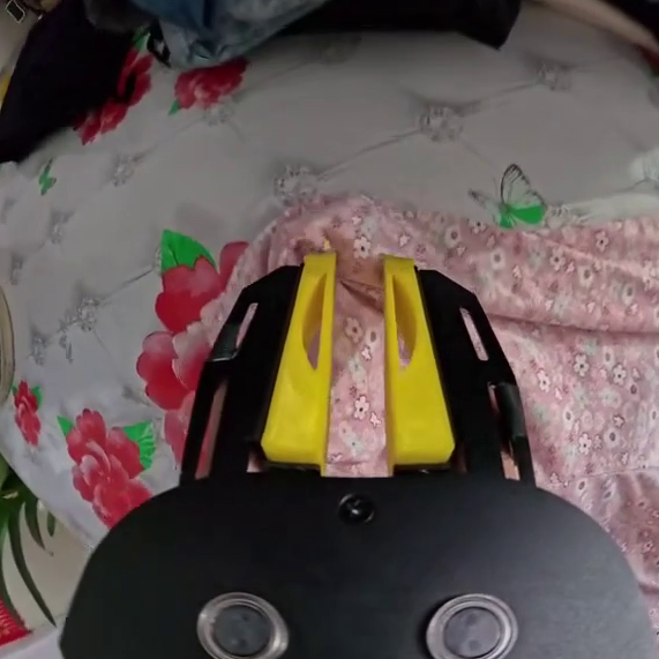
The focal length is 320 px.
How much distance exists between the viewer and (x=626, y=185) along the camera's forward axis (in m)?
0.174

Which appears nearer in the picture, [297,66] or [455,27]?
[455,27]

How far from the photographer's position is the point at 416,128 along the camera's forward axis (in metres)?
0.213

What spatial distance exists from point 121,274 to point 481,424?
12.73 inches

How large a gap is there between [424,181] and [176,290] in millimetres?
221

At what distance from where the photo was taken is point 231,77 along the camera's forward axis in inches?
9.89

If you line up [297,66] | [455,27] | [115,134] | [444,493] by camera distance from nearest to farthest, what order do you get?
[444,493] → [455,27] → [297,66] → [115,134]

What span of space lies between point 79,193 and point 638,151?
23.22 inches

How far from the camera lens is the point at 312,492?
5.7 centimetres

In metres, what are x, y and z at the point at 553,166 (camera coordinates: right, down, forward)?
(0.174, -0.119, 0.190)

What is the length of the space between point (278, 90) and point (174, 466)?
0.353 metres

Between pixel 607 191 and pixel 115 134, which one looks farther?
pixel 115 134

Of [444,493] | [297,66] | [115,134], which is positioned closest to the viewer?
[444,493]

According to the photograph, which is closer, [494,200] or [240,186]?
[494,200]

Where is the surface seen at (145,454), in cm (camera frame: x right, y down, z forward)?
(-17.4, 12.5, 27.9)

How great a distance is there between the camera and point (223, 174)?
0.251m

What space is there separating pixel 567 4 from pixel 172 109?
0.430 metres

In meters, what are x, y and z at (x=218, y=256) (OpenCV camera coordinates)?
(-0.091, -0.056, 0.251)

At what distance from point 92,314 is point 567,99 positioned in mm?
501

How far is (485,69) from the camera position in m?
0.198

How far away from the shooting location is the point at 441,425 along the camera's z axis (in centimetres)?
7.0

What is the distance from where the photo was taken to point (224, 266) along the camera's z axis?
0.250m

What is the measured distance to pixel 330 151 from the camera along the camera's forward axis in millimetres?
229
